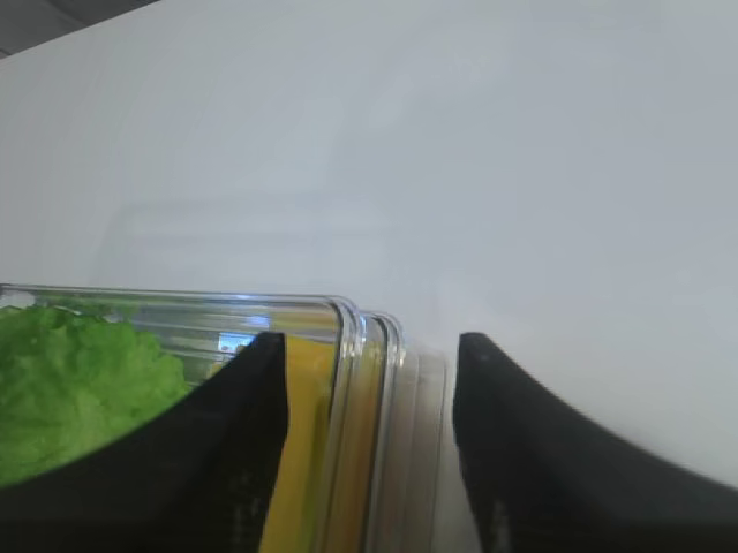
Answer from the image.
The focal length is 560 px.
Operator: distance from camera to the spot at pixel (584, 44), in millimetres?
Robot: About 210 millimetres
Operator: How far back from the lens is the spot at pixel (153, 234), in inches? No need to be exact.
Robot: About 12 inches
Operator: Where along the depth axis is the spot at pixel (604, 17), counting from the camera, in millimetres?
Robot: About 208 millimetres
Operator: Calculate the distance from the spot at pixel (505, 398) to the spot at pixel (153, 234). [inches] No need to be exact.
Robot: About 10 inches
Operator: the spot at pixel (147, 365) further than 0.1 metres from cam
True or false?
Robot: True
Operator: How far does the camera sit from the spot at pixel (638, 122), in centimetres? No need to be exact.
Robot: About 19 centimetres
